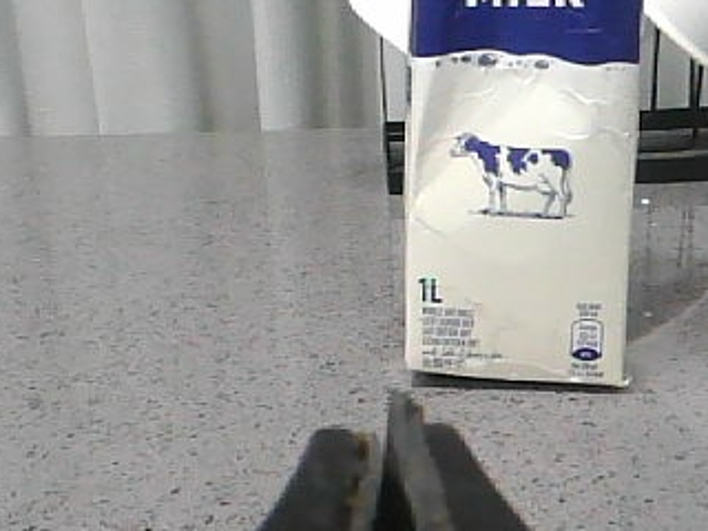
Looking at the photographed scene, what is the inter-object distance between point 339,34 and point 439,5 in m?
0.45

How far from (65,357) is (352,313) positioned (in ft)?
0.38

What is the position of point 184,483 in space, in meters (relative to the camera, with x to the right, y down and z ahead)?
(-0.050, 0.065, 0.325)

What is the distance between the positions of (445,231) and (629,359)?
0.09m

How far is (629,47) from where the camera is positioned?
0.32 metres

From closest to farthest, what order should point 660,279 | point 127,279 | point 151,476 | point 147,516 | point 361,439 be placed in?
point 361,439 → point 147,516 → point 151,476 → point 660,279 → point 127,279

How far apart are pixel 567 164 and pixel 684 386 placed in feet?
0.30

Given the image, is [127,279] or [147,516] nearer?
[147,516]

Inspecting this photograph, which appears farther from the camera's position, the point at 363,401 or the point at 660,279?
the point at 660,279

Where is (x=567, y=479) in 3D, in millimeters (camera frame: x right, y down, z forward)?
(62, 62, 315)

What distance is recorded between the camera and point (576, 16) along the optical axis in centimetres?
32.4

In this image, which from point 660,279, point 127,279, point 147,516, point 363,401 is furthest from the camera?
point 127,279

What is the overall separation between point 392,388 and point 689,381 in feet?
0.33

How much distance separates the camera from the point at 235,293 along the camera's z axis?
47.6 cm

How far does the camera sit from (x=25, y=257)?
0.54 meters

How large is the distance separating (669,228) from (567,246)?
0.656ft

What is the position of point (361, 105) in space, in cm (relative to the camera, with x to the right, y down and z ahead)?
(0.6, -11.7, 79.0)

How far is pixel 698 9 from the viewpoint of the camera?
0.55m

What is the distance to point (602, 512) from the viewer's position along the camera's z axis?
11.75 inches

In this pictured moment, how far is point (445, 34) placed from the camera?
13.13 inches

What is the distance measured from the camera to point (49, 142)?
78.3 cm

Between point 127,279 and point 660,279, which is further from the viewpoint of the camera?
point 127,279

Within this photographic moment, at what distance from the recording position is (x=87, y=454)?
0.35 meters
